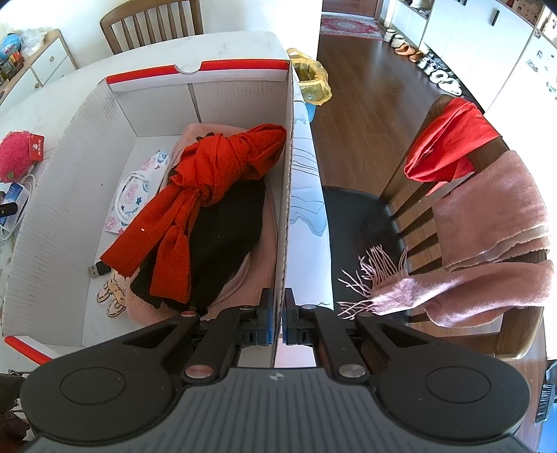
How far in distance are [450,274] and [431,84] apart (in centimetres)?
193.0

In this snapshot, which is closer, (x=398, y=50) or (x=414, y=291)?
(x=414, y=291)

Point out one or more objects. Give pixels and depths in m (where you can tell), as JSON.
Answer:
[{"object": "chair", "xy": [400, 195]}, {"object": "pink scarf", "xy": [487, 251], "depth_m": 0.298}, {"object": "black garment", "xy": [226, 237], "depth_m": 0.194}, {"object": "knotted red scarf", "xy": [209, 188], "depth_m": 0.183}, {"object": "USB stick", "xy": [99, 269], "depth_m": 0.221}, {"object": "box wall", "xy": [287, 195]}]

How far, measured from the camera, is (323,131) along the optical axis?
125.2 centimetres

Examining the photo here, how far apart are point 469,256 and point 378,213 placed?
0.281 meters

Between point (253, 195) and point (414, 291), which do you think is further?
point (414, 291)

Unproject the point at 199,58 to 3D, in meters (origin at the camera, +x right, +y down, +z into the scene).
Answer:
(-0.137, -0.311, 0.375)

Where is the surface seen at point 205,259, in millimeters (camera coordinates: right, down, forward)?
(-51, 19, 181)

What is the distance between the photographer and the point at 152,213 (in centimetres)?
15.4

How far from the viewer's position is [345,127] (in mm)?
1271

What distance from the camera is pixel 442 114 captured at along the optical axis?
0.342 metres

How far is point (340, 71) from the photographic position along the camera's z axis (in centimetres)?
150.4

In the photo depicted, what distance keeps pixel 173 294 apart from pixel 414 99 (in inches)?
73.98

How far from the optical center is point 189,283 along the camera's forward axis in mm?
154

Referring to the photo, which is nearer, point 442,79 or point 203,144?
point 203,144

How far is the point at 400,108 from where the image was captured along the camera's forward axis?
1367mm

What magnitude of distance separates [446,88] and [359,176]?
130.3 centimetres

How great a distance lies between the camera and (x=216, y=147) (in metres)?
0.186
